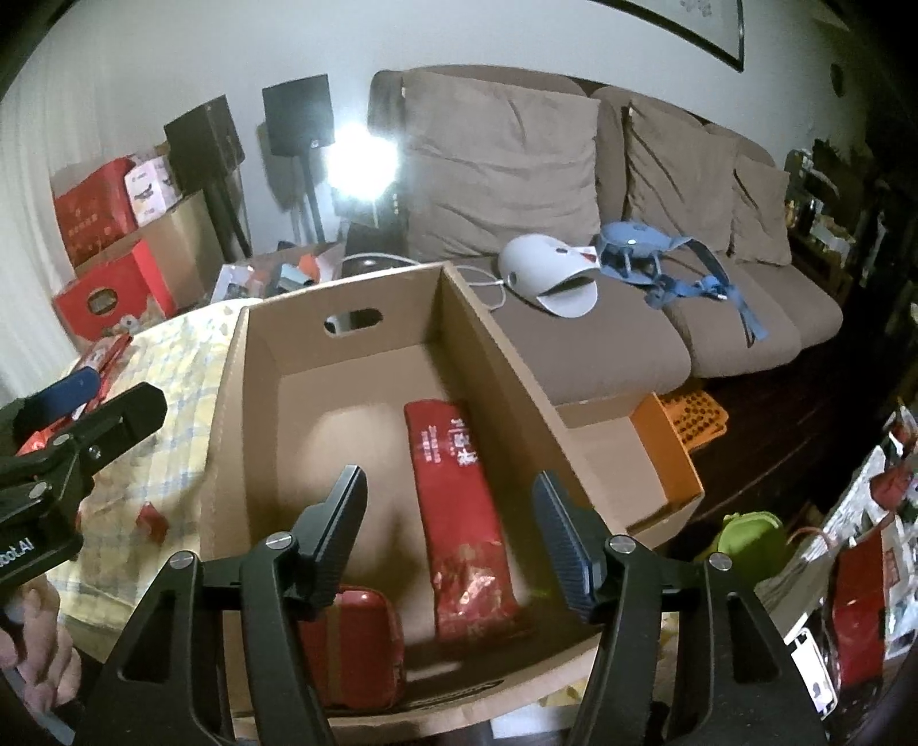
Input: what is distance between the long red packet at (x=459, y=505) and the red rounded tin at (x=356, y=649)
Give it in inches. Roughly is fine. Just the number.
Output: 6
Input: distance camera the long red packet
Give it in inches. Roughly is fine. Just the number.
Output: 11
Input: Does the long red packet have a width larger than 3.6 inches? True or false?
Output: False
